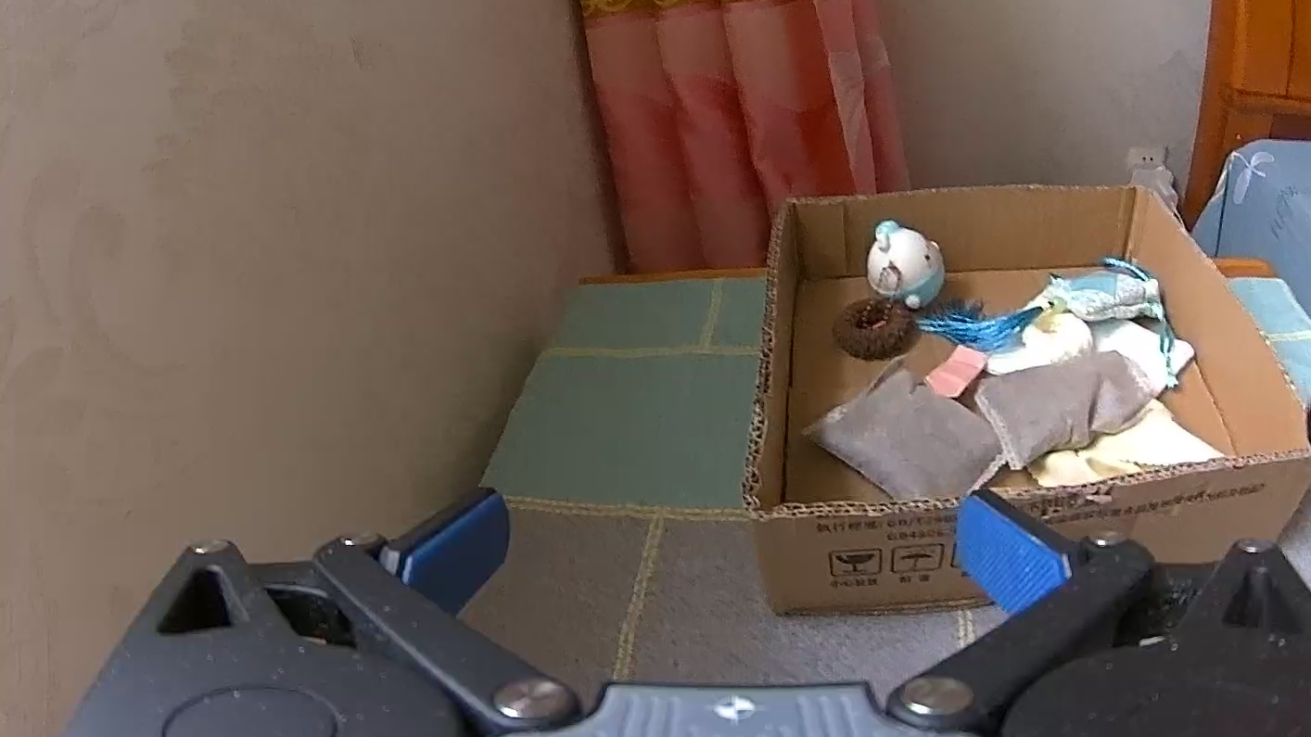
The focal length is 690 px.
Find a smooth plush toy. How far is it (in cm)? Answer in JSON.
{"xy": [904, 267], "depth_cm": 39.5}
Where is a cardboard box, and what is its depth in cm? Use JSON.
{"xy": [836, 548], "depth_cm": 25.0}
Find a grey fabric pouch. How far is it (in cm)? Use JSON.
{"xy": [909, 438], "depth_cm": 31.2}
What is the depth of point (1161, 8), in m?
0.91
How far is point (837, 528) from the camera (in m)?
0.24
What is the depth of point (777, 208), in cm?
73.6
